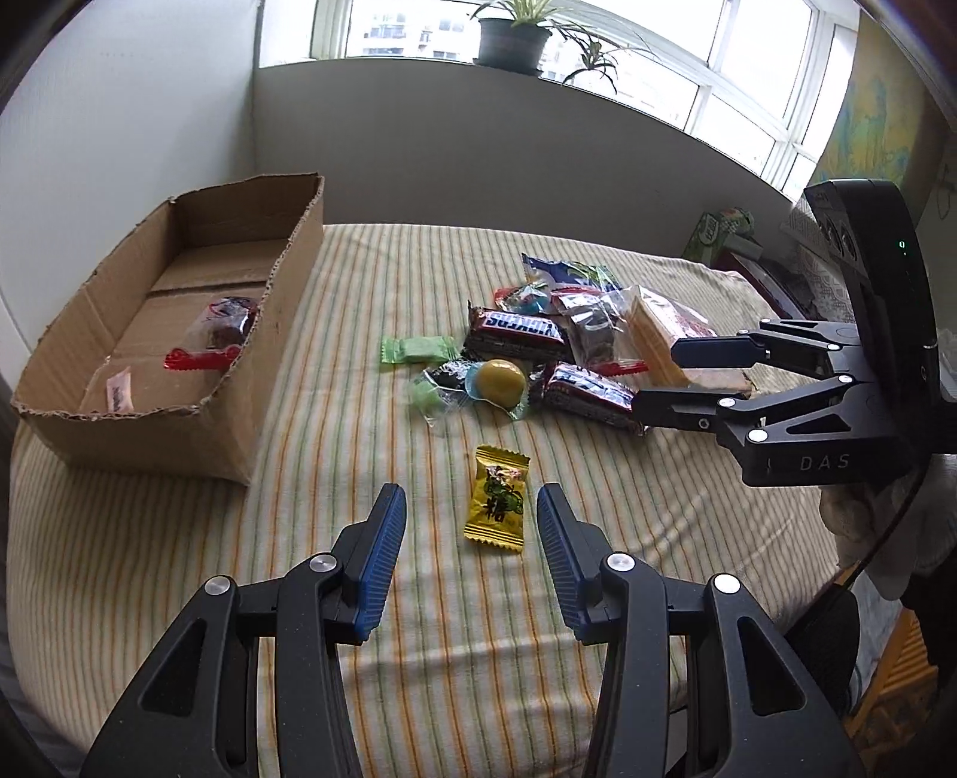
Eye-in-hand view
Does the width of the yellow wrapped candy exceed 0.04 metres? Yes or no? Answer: No.
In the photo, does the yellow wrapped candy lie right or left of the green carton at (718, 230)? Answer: Left.
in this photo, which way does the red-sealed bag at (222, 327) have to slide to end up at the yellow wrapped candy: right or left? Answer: Right.
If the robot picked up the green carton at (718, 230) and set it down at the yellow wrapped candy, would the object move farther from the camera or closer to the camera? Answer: Closer.
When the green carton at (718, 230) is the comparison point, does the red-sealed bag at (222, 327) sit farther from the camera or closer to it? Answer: Closer.
